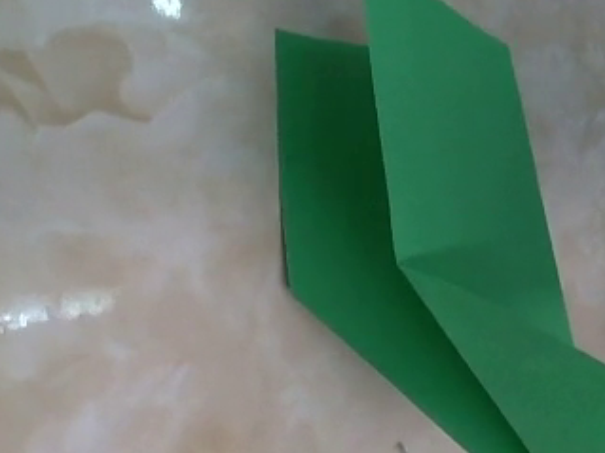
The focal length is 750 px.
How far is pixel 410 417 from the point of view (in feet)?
0.923

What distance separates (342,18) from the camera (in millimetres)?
276

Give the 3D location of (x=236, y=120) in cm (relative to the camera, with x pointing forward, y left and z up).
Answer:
(24.1, 2.1, 3.3)

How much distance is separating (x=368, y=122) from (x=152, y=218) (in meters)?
0.098

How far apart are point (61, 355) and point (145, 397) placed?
28 mm

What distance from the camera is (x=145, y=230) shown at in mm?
215

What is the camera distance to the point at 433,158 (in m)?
0.220

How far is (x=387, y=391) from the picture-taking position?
10.80 inches

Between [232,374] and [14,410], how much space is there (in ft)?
0.226

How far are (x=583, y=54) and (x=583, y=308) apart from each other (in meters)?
0.128

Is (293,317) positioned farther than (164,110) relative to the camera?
Yes

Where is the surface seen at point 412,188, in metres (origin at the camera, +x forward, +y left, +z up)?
(0.212, -0.031, 0.010)

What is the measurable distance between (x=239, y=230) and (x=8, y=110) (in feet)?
0.256

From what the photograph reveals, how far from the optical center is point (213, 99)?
235mm

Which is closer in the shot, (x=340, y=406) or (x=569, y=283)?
(x=340, y=406)

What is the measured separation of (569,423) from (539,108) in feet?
0.669

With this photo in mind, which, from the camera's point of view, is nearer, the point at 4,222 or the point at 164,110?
the point at 4,222

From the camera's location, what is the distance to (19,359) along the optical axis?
0.616 ft

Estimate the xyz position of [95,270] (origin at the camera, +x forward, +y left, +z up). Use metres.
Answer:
(0.204, 0.057, -0.012)

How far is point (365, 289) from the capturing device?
0.864 ft

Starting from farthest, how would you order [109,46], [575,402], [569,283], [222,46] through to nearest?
1. [569,283]
2. [222,46]
3. [109,46]
4. [575,402]

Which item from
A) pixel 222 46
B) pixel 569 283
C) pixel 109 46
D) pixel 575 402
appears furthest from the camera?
pixel 569 283

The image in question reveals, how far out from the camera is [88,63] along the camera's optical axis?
0.685 ft
